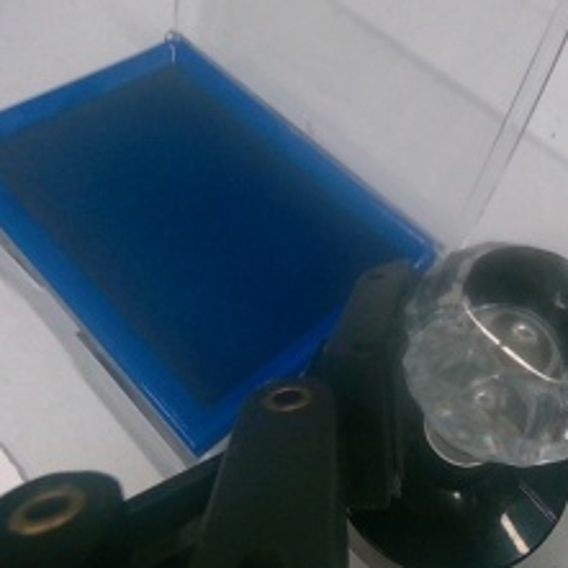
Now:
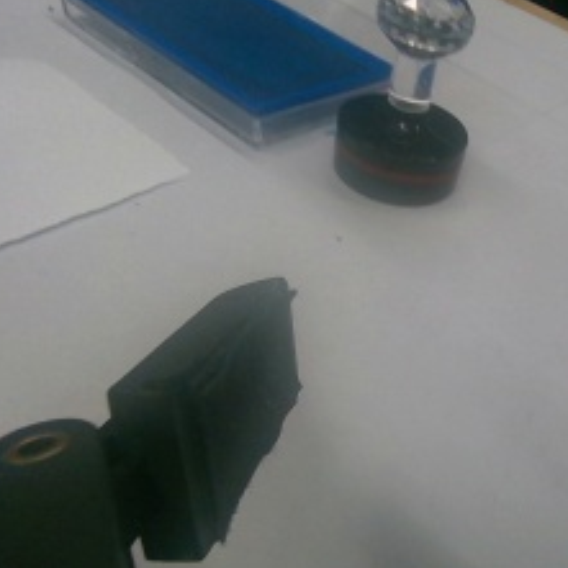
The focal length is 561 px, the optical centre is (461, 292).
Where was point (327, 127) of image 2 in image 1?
hidden
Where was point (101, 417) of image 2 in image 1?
out of view
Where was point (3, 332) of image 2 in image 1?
out of view
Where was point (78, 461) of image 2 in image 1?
on the gripper
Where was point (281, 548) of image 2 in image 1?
out of view
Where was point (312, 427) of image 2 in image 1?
out of view
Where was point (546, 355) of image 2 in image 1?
out of view
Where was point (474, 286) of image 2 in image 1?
out of view
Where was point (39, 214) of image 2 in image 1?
out of view
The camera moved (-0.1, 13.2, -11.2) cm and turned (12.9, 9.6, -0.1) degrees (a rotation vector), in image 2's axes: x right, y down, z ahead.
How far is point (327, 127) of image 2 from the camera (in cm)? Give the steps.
In image 1: hidden, so can't triangulate
Estimated depth ≈ 24.9 cm
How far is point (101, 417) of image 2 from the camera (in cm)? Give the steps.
In image 1: out of view, so can't triangulate
Estimated depth ≈ 13.1 cm
